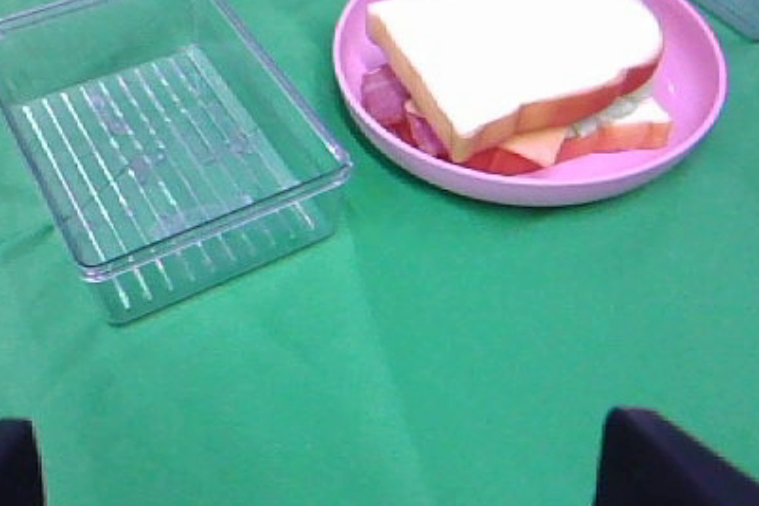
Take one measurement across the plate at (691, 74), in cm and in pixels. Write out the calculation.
Actual span ≈ 20.8 cm
Edge pixels: (335, 72), (725, 72)
Apparent span = 725 - 335 = 390 px
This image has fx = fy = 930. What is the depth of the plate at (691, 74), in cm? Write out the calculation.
Distance = focal length · actual span / apparent span = 930 · 20.8 / 390 = 49.6 cm
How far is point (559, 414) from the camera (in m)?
0.40
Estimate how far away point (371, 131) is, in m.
0.48
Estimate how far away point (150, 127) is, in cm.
52.1
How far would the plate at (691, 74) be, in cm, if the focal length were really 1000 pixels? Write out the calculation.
Distance = focal length · actual span / apparent span = 1000 · 20.8 / 390 = 53.3 cm
